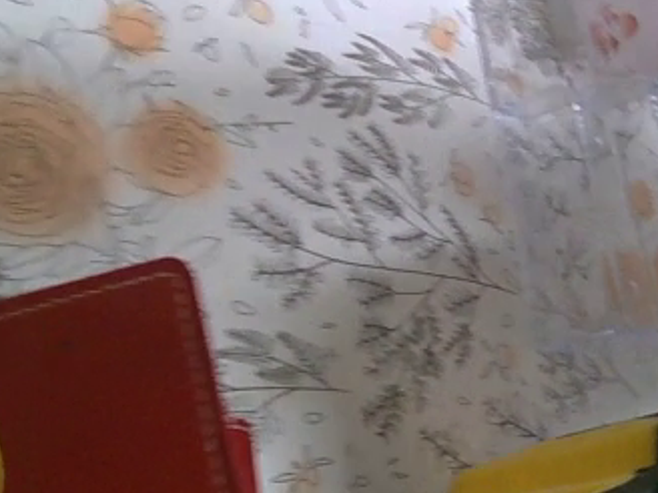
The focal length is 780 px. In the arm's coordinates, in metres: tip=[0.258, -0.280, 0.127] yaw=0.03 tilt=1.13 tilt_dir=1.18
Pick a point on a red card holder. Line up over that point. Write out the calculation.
Red card holder: at (89, 369)
Where the gripper would land: (160, 483)
Error right in the picture ≈ -0.014 m
Error up in the picture ≈ 0.017 m
Picture right, in the arm's axes = (cos(yaw), sin(yaw)) = (cos(0.03), sin(0.03)) = (1.000, 0.030)
Picture up, in the arm's axes = (-sin(yaw), cos(yaw)) = (-0.030, 1.000)
Move = error right × picture right + error up × picture up = -0.014 × (1.000, 0.030) + 0.017 × (-0.030, 1.000) = (-0.015, 0.017) m
New position = tip + move = (0.258, -0.280) + (-0.015, 0.017) = (0.243, -0.263) m
Length of the move = √((-0.015)² + 0.017²) = 0.023 m
Already lined up (within 0.02 m)? 0.023 ≥ 0.02, so no
